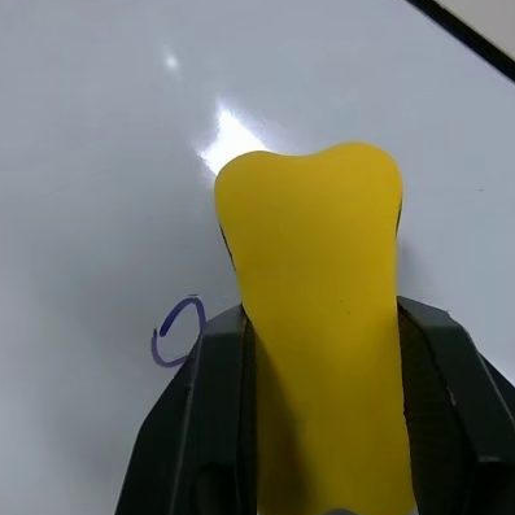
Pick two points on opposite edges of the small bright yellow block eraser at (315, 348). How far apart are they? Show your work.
Real size ≈ 6.5 cm
Edges: (306, 155), (324, 513)
Apparent size = √((324 - 306)² + (513 - 155)²) = 358 px
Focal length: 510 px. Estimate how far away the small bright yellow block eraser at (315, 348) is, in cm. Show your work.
Depth = focal length × real size / apparent size = 510 × 6.5 / 358 = 9.3 cm
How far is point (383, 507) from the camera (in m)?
0.09
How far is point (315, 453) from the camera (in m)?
0.09
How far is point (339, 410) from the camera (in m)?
0.09
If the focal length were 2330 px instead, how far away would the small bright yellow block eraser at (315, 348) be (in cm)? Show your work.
Depth = focal length × real size / apparent size = 2330 × 6.5 / 358 = 42.3 cm
